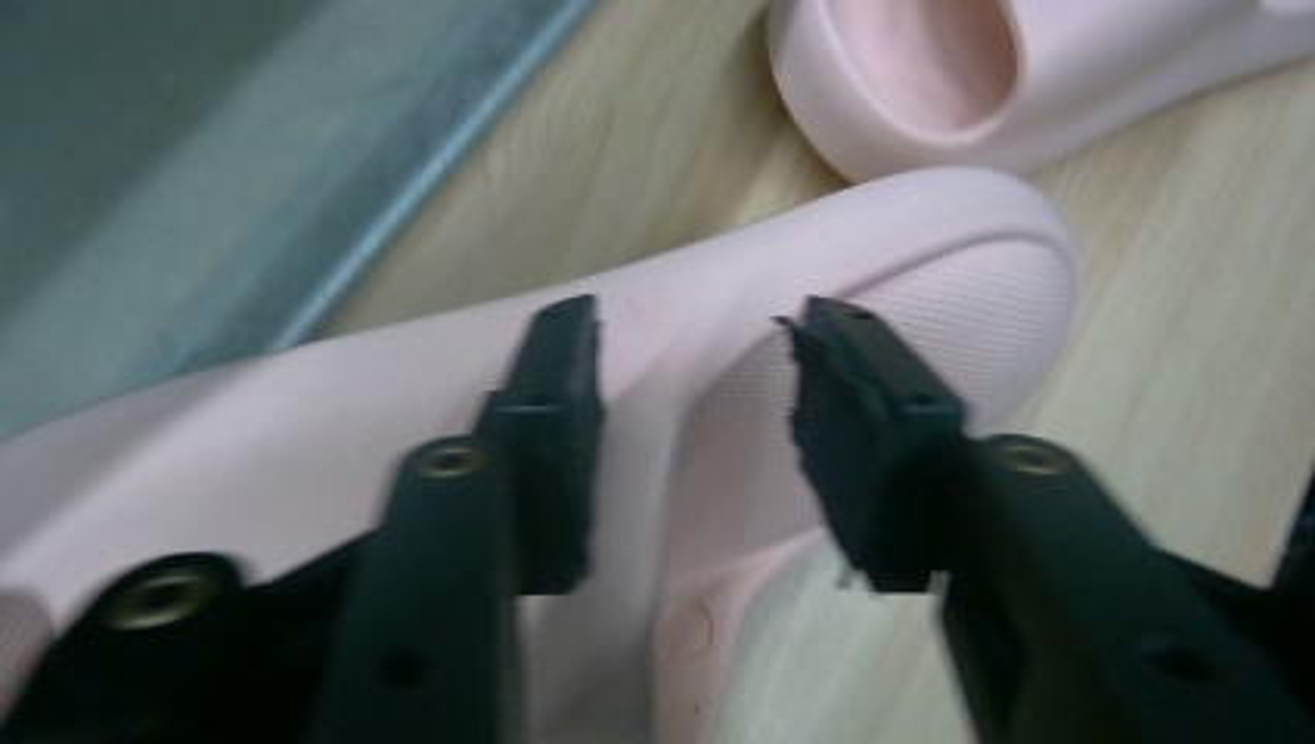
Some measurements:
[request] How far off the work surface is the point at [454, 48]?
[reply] Its height is 0.0 inches.
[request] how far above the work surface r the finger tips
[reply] The tips are 4.0 inches up.
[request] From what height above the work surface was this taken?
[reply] It's 8.1 inches up.
